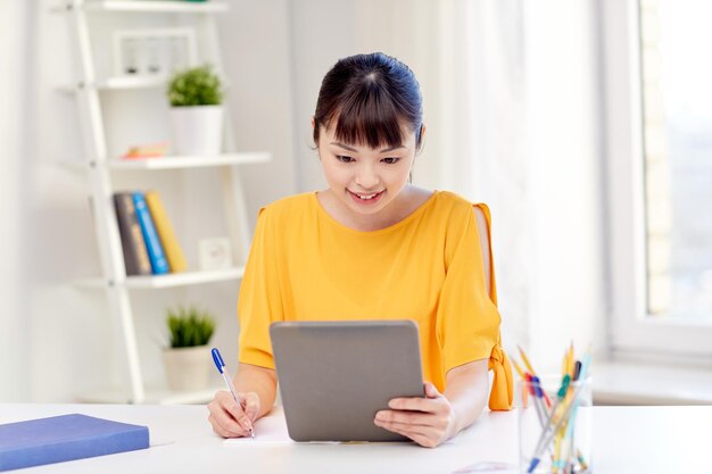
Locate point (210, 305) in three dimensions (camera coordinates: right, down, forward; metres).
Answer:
(-0.49, 0.23, 3.86)

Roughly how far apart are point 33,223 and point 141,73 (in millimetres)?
576

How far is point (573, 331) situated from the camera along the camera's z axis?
11.3ft

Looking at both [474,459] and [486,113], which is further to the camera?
[486,113]

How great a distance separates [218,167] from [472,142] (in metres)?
0.97

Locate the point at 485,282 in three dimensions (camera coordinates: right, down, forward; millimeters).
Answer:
(239, 84, 2100)

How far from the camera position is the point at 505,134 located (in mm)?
3256

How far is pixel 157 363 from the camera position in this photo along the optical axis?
12.2ft

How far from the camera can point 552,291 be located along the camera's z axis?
3373 mm

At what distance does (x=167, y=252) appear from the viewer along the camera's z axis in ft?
11.3

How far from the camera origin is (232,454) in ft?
5.69

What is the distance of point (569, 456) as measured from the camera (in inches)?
59.1

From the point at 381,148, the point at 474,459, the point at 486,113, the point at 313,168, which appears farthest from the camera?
the point at 313,168

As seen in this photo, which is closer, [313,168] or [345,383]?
[345,383]

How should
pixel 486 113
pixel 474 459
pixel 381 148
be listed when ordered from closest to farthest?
1. pixel 474 459
2. pixel 381 148
3. pixel 486 113

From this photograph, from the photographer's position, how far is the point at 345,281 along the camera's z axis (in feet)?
7.11

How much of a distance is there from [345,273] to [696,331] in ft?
5.12

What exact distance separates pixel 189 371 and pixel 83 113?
834 mm

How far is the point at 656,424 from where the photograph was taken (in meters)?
1.85

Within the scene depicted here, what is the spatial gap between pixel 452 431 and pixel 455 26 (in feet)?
5.86

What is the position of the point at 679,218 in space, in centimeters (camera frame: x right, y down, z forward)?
(97, -5, 338)

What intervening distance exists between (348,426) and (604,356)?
1974 mm

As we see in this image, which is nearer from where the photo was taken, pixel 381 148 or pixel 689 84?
pixel 381 148
